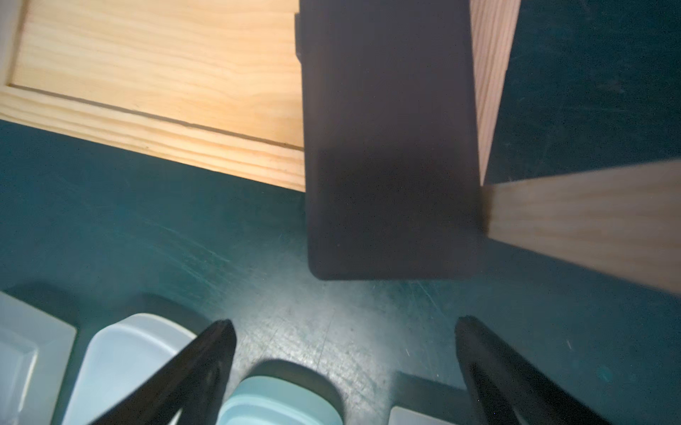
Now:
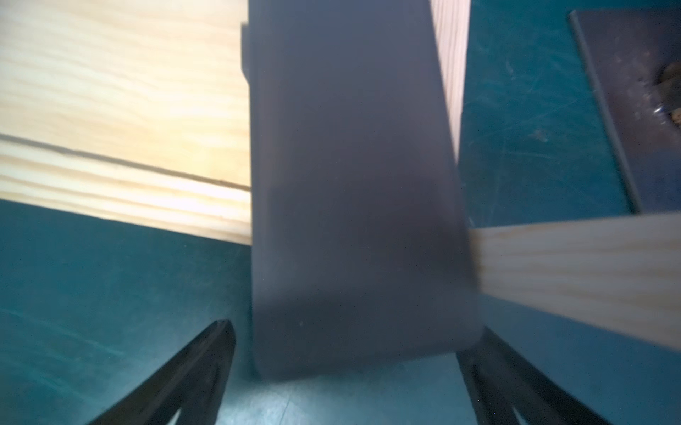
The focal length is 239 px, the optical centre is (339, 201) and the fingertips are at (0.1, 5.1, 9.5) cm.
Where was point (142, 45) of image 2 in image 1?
[226, 37]
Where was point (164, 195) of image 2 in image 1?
[247, 154]
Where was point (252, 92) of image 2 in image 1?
[304, 70]
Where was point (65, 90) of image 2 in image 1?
[181, 80]
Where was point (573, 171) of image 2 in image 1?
[655, 127]
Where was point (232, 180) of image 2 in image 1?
[293, 143]
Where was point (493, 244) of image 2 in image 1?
[501, 197]
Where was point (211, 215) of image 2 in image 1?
[279, 169]
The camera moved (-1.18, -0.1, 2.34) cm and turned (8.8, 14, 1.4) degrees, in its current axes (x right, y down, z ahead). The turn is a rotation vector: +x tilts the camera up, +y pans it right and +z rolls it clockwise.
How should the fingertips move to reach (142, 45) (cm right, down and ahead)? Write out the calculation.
Same point in image 1: (226, 37)
Lens distortion: small, but non-square pixels can throw off triangulation
Depth ≈ 11.1 cm
Right of the camera ≈ -9.3 cm
Down from the camera ≈ -6.8 cm
Offset = (right, down, depth) − fingertips = (-9.3, -6.8, 11.1) − (0.1, 5.1, 9.5) = (-9.4, -11.9, 1.6) cm
Between the fingers? no
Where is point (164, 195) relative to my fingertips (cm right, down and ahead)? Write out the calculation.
Same point in image 1: (247, 154)
Lens distortion: small
Without the rotation = (247, 154) rotated by (-8.8, -14, -1.4) degrees = (173, 191)
Disparity in x = 173 − 164 = 9 px, too small to triangulate
Depth ≈ 10.4 cm
Right of the camera = (x − centre x) × depth / focal length = (164 − 339) × 10.4 / 239 = -7.6 cm
Down from the camera = (y − centre y) × depth / focal length = (195 − 201) × 10.4 / 239 = -0.3 cm
Offset = (right, down, depth) − fingertips = (-7.6, -0.3, 10.4) − (0.1, 5.1, 9.5) = (-7.7, -5.4, 0.9) cm
Between the fingers? no
